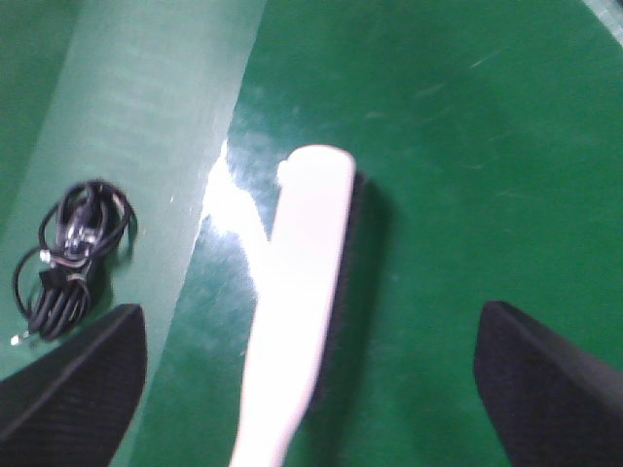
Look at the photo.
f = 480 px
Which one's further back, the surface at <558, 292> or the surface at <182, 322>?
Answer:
It would be the surface at <182, 322>.
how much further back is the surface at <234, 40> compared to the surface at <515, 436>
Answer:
Close to 259 mm.
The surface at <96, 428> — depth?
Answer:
Maybe 83 mm.
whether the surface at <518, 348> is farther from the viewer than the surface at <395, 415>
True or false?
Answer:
False.
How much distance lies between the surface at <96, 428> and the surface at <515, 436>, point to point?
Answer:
About 76 mm apart.
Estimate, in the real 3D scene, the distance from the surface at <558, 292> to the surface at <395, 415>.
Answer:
Looks like 113 mm.
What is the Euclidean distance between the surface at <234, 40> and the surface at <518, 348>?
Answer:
About 312 mm apart.
